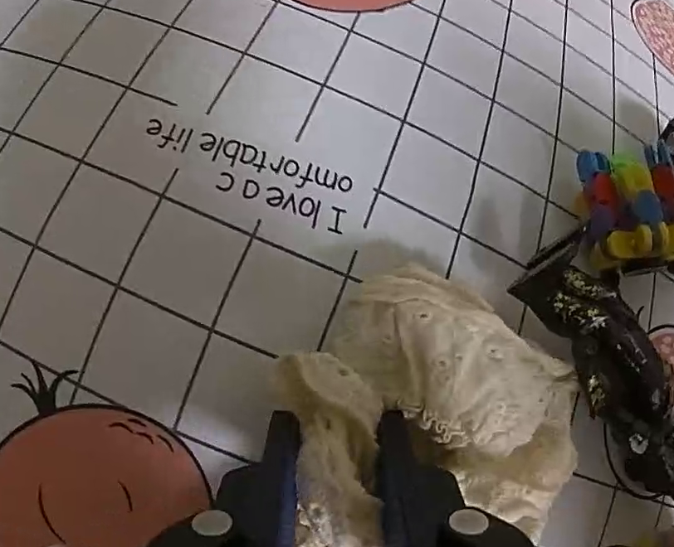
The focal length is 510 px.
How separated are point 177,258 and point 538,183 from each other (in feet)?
0.409

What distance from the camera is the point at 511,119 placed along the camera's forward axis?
6.93 inches

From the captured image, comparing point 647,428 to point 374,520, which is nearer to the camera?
point 374,520

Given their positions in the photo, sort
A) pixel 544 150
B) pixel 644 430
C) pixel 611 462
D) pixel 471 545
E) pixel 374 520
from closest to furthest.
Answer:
pixel 471 545, pixel 374 520, pixel 644 430, pixel 611 462, pixel 544 150

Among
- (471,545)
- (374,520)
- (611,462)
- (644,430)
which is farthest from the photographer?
(611,462)

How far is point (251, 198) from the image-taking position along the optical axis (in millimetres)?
146

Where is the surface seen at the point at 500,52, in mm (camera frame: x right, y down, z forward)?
(66, -90, 185)

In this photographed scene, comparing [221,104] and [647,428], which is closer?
[647,428]

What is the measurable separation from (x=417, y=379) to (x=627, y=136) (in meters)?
0.157

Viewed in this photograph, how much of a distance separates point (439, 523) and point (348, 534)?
0.028 m

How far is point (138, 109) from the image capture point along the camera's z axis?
14.5 cm

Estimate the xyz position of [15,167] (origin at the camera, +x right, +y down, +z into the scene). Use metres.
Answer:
(-0.098, -0.034, 0.132)

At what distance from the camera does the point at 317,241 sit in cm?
14.7

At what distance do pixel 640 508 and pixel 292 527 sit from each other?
14.3cm

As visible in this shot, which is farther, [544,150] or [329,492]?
[544,150]

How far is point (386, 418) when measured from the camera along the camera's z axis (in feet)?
0.365

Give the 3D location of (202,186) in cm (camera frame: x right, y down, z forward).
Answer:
(-3.9, -2.5, 14.4)

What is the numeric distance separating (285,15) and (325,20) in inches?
0.58

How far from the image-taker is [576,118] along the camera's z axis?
0.608 feet

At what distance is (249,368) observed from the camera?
13.3 centimetres

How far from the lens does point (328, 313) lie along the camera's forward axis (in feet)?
0.466

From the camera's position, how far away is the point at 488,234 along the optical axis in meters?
0.160

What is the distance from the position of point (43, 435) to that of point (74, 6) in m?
0.147
